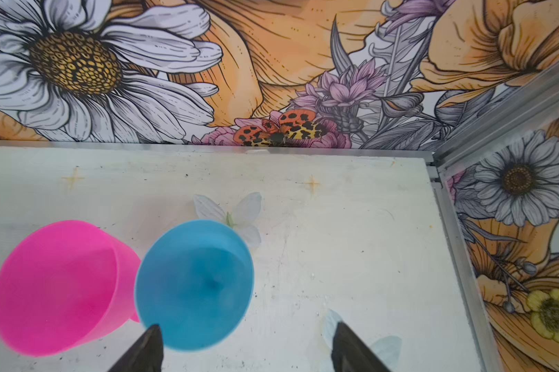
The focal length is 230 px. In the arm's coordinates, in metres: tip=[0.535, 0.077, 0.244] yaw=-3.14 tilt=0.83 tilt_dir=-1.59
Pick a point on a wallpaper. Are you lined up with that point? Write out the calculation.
Wallpaper: at (312, 66)
Spot straight below the gripper: (242, 321)
Gap right in the image ≈ 0.082 m
Gap up in the image ≈ 0.251 m
Image right, in the arm's axes = (cos(yaw), sin(yaw)) = (cos(-3.14), sin(-3.14)) = (-1.000, -0.002)
Image up, in the arm's axes = (-sin(yaw), cos(yaw)) = (0.002, -1.000)
Move = gap right × image right + gap up × image up = 0.082 × (-1.000, -0.002) + 0.251 × (0.002, -1.000) = (-0.081, -0.251) m
New position = tip + move = (0.535, 0.077) + (-0.081, -0.251) = (0.454, -0.174) m
Distance to move = √((-0.081)² + (-0.251)²) = 0.264 m
Lined up (within 0.02 m)? 0.264 ≥ 0.02, so no
